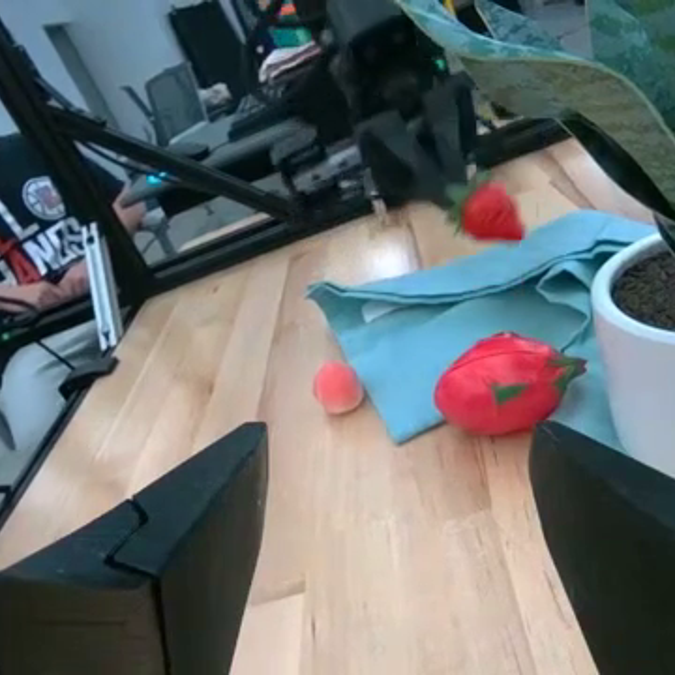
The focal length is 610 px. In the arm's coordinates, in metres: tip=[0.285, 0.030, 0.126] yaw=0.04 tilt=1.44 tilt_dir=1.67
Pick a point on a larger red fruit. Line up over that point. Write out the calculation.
Larger red fruit: pixel (509, 383)
Spot straight below the gripper: below the image
Error right in the image ≈ 0.029 m
Error up in the image ≈ 0.160 m
Image right, in the arm's axes = (cos(yaw), sin(yaw)) = (cos(0.04), sin(0.04)) = (0.999, 0.040)
Image up, in the arm's axes = (-sin(yaw), cos(yaw)) = (-0.040, 0.999)
Move = error right × image right + error up × image up = 0.029 × (0.999, 0.040) + 0.160 × (-0.040, 0.999) = (0.023, 0.161) m
Target = tip + move = (0.285, 0.030) + (0.023, 0.161) = (0.308, 0.191) m
Length of the move = √(0.023² + 0.161²) = 0.163 m
Lined up already (within 0.02 m)? 0.163 ≥ 0.02, so no
